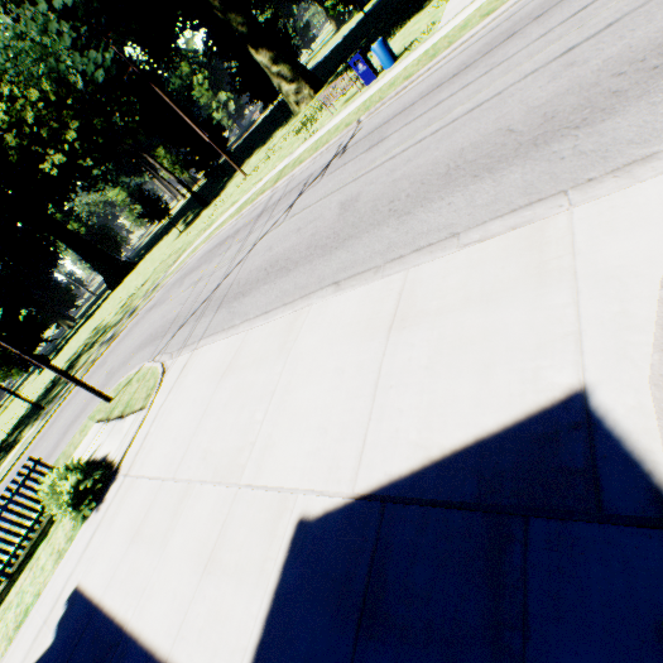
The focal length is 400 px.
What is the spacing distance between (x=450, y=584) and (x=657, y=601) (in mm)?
1213

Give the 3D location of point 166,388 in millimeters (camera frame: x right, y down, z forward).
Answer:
(-4231, 1413, 10295)

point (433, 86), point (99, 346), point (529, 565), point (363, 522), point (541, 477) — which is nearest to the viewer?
point (529, 565)

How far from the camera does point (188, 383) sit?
9.35 meters

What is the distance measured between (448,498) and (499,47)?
9.83 m

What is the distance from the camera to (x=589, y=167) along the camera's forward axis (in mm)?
4535

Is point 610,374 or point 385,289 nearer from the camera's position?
point 610,374

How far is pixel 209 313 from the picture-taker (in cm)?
1196

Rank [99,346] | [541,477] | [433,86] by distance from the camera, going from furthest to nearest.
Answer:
1. [99,346]
2. [433,86]
3. [541,477]

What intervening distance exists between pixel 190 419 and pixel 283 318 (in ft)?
8.90

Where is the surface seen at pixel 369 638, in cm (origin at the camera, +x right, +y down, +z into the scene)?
(28, 229, 322)

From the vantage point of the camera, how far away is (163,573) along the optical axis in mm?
5575

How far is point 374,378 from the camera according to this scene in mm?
4873

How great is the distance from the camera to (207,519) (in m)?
5.62

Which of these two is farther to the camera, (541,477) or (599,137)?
(599,137)

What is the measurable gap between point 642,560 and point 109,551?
767 centimetres

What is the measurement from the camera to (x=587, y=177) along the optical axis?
175 inches

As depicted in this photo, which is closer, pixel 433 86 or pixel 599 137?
pixel 599 137

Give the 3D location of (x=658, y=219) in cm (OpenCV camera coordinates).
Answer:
(285, -99, 355)

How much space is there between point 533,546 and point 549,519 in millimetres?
206

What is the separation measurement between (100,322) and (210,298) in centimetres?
2852

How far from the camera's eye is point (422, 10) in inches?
749

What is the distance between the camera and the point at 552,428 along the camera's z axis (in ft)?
10.3
